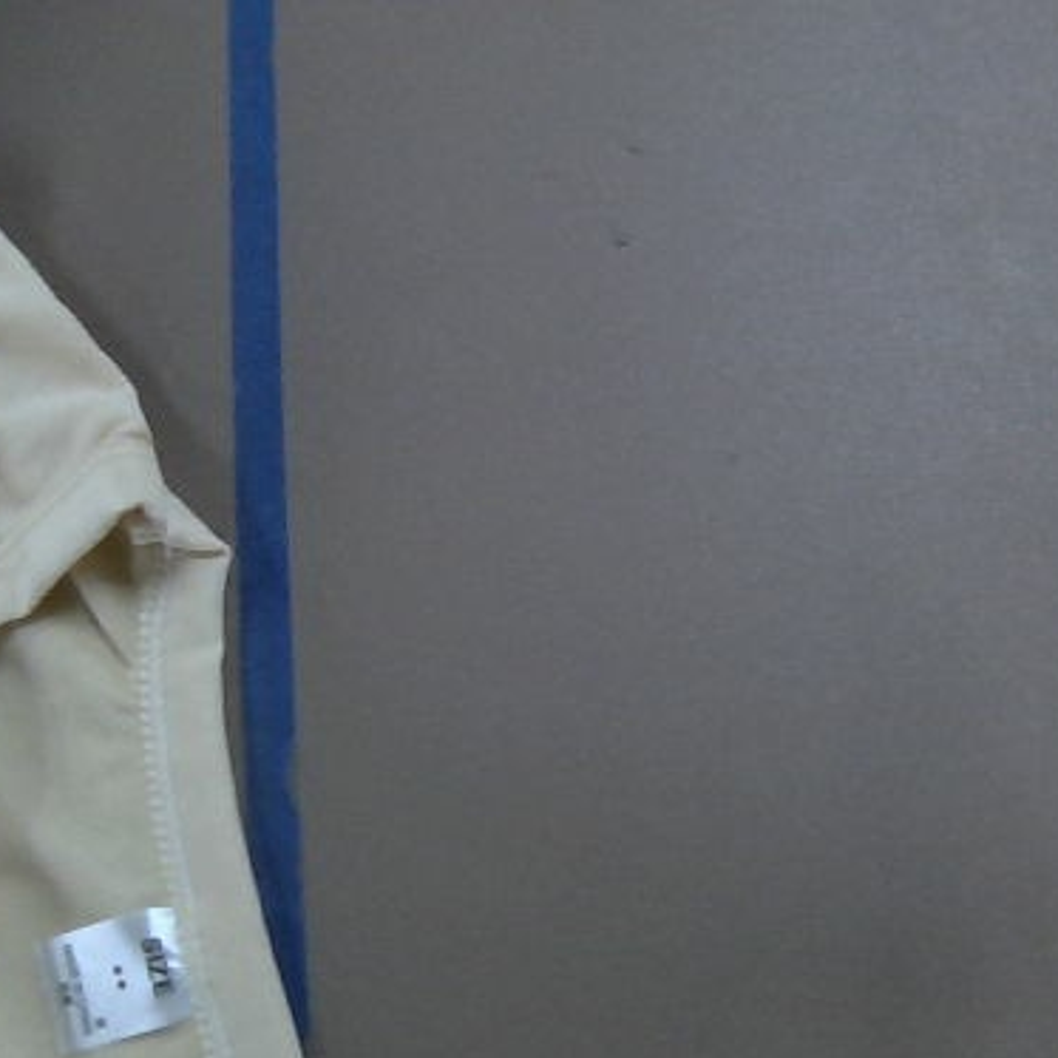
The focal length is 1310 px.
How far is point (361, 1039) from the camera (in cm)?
22.5
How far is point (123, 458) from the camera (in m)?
0.253
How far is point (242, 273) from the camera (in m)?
0.265
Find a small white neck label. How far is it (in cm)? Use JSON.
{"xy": [126, 982], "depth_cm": 23.0}
